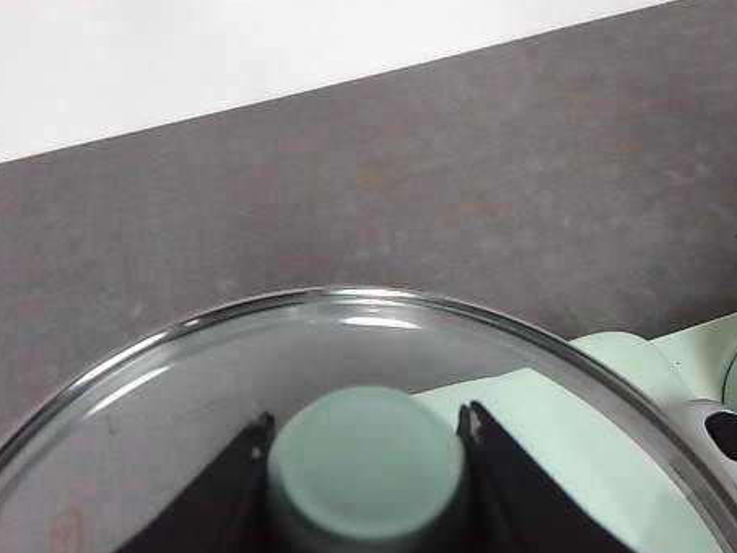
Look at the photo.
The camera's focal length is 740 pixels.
The spot at <314, 31> is how far from the spot at <428, 350>?
[A] 11.1 cm
[B] 5.1 cm
[C] 52.3 cm
[D] 24.1 cm
C
If you stretched a string from the spot at <119, 428> straight to the spot at <218, 197>, how long would it be?
[A] 420.4 cm
[B] 44.6 cm
[C] 94.2 cm
[D] 199.0 cm
B
Tell me the distance from the camera to the spot at <51, 225>.
[A] 89.1 cm
[B] 38.0 cm
[C] 58.2 cm
C
How far does the camera sit from the spot at <428, 350>?
[A] 8.1 cm
[B] 17.7 cm
B
how far between the spot at <7, 140> and the spot at <459, 41>
[A] 41.3 cm
[B] 167.7 cm
[C] 83.3 cm
A
I need to know if the spot at <314, 31> is closer than 100 cm to the camera.
[A] No
[B] Yes
B
From this vantage point, how far off is the spot at <7, 140>?
[A] 31.5 cm
[B] 62.5 cm
[C] 15.9 cm
B
